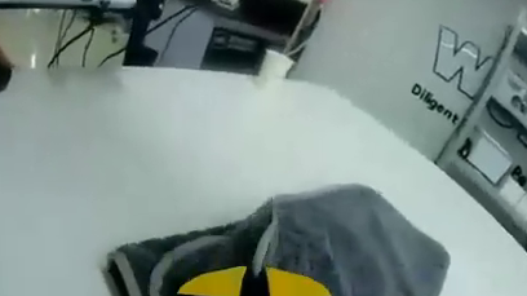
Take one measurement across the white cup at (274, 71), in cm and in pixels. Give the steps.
Actual span ~ 8.1 cm
Opposite edges: (269, 85), (281, 53)
Span in pixels = sqrt((281 - 269)**2 + (85 - 53)**2) = 34 px
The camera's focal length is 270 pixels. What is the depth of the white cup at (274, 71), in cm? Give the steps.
Distance = focal length * actual span / span in pixels = 270 * 8.1 / 34 = 64.3 cm
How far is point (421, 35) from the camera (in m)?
2.005
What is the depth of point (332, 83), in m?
2.624
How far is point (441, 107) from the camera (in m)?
2.009
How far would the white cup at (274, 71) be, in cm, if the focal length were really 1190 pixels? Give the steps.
Distance = focal length * actual span / span in pixels = 1190 * 8.1 / 34 = 283.5 cm
